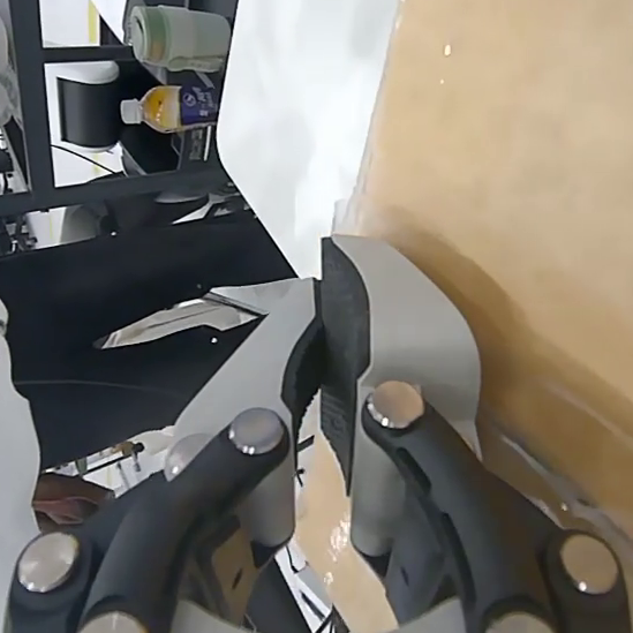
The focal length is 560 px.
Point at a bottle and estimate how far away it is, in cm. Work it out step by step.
Pixel: (168, 36)
Edge pixels: (174, 71), (179, 8)
Size in pixels = sqrt((179 - 174)^2 + (71 - 8)^2) = 63 px
Actual size ≈ 10.3 cm
Distance = focal length * actual size / size in pixels = 560 * 10.3 / 63 = 91.6 cm
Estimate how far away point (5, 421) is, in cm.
36.5
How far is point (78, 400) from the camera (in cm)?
76.7
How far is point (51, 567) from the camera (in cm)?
6.5
